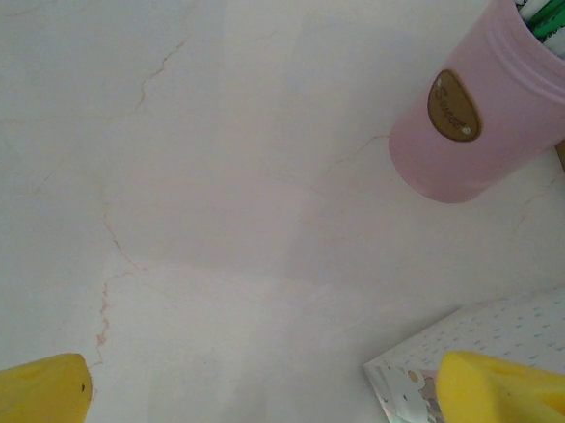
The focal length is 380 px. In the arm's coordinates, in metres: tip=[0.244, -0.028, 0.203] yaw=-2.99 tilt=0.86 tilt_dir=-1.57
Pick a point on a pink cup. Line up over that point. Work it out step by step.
Pink cup: pixel (491, 111)
Spot straight below the gripper: (219, 382)
Offset right in the picture ~ 0.169 m
Offset up in the picture ~ 0.163 m
Picture right, in the arm's axes = (cos(yaw), sin(yaw)) = (cos(-2.99), sin(-2.99)) = (-0.989, -0.151)
Picture up, in the arm's axes = (-sin(yaw), cos(yaw)) = (0.151, -0.989)
Move = offset right * picture right + offset up * picture up = 0.169 * (-0.989, -0.151) + 0.163 * (0.151, -0.989) = (-0.143, -0.187) m
Goal = tip + move = (0.244, -0.028) + (-0.143, -0.187) = (0.101, -0.215) m
Length of the move = sqrt((-0.143)**2 + (-0.187)**2) = 0.235 m
Lined up to begin with (within 0.02 m)? 0.235 >= 0.02, so no
